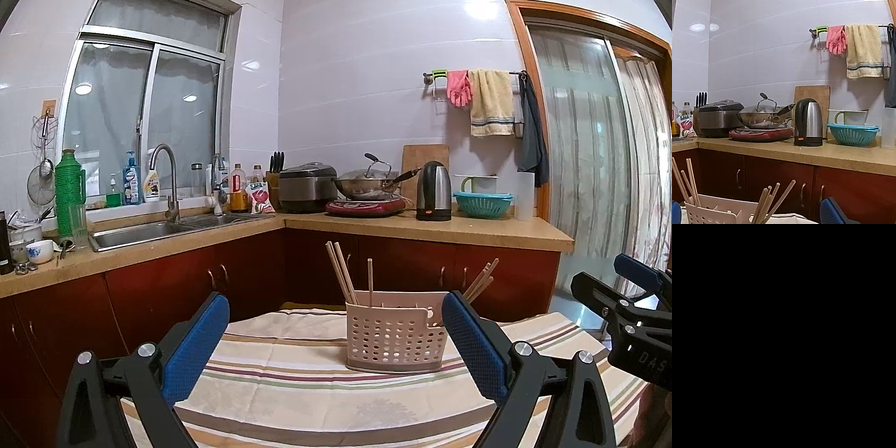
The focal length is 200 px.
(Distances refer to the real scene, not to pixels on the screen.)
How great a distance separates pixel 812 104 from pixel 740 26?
1.181 metres

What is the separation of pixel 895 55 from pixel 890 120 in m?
0.413

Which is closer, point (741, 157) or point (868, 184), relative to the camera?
point (868, 184)

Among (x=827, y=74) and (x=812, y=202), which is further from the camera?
(x=827, y=74)

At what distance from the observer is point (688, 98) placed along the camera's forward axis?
167.9cm

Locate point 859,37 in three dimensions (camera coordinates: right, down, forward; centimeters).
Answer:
(48.5, -48.1, 111.8)

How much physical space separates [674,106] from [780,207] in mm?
1093

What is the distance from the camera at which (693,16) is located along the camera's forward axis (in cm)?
173.0

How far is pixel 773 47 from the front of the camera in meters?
1.541

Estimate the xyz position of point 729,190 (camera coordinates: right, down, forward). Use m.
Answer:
(-0.295, 0.424, 0.986)

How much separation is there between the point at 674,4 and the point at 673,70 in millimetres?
741

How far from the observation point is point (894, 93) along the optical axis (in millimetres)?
1016

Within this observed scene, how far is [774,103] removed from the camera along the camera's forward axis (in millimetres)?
1116

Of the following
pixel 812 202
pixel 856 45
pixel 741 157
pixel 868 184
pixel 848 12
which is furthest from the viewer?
pixel 848 12

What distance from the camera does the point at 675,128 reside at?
1310 mm

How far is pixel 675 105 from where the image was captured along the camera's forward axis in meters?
1.390

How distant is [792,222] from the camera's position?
1.928 feet

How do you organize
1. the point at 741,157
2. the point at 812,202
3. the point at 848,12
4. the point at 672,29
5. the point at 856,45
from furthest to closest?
1. the point at 672,29
2. the point at 848,12
3. the point at 856,45
4. the point at 741,157
5. the point at 812,202

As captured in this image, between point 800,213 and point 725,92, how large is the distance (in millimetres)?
1329

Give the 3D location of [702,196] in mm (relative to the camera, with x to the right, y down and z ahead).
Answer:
(-199, 205, 423)

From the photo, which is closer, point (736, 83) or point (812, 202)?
point (812, 202)

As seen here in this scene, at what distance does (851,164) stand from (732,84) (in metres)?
1.344

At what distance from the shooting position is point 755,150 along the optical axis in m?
0.888
